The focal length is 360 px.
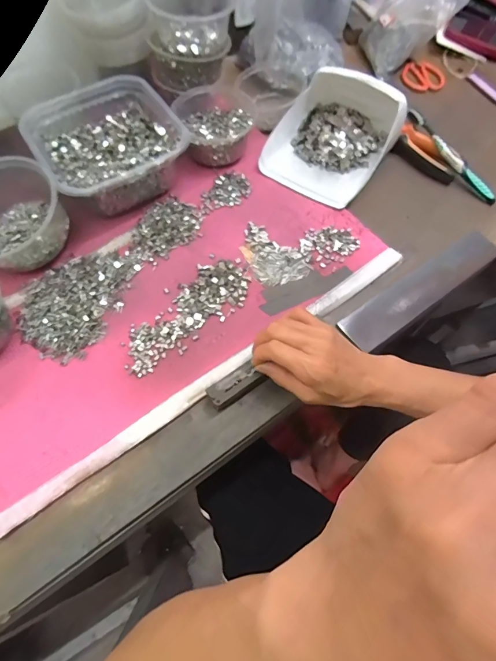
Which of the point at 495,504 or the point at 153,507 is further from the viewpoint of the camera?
the point at 153,507

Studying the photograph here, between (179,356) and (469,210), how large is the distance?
1.519 ft

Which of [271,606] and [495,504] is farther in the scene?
[271,606]

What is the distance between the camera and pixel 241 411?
0.390 meters

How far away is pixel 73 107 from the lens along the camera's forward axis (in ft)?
1.577

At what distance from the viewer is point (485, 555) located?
0.073 m

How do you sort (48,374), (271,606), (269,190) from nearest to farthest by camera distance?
(271,606) → (48,374) → (269,190)

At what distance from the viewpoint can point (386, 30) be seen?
1.951ft

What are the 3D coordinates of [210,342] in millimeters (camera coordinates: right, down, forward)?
(-42, 13, 415)

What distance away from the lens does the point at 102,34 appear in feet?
1.690

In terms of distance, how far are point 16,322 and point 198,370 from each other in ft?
0.706

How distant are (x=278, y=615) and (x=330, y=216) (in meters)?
0.457

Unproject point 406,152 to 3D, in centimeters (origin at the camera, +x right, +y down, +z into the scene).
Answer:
(23.7, -26.6, 54.3)

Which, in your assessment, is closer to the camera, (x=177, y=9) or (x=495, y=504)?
(x=495, y=504)

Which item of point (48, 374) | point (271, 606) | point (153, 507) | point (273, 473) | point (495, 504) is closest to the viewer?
point (495, 504)

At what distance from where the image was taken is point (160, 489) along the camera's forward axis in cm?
35.9

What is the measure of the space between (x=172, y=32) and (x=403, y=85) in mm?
399

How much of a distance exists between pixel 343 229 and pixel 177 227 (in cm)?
21.6

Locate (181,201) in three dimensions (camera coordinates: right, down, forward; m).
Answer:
(-0.091, -0.175, 0.495)

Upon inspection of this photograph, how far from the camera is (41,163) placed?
0.423 m

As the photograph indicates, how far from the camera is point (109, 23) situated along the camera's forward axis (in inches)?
20.06

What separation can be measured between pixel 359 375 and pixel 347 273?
0.162 meters

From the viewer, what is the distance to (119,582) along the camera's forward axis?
0.892 meters
